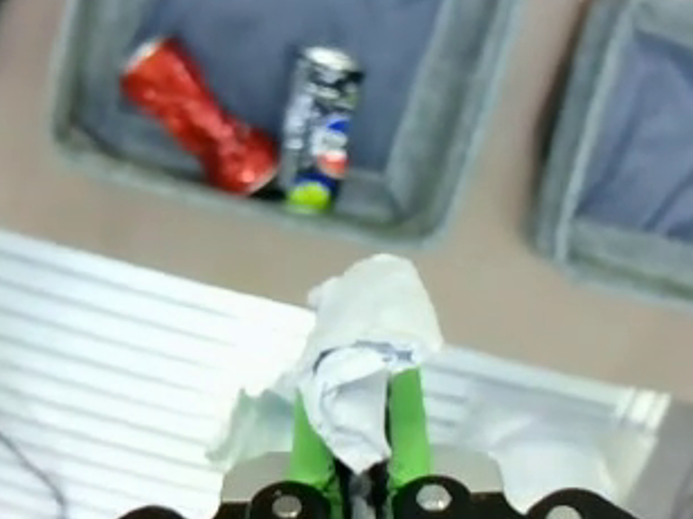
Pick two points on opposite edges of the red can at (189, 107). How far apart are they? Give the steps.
Real span ≈ 12.8 cm
Edge pixels: (135, 51), (264, 186)
Span in the image = √((264 - 135)² + (186 - 51)²) = 187 px
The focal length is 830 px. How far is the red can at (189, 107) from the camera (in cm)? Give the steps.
Depth = focal length × real span / span in the image = 830 × 12.8 / 187 = 56.8 cm
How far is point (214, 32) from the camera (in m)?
0.587
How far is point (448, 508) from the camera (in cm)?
10.5
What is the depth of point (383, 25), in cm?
59.7
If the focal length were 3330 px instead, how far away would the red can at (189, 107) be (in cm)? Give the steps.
Depth = focal length × real span / span in the image = 3330 × 12.8 / 187 = 227.9 cm
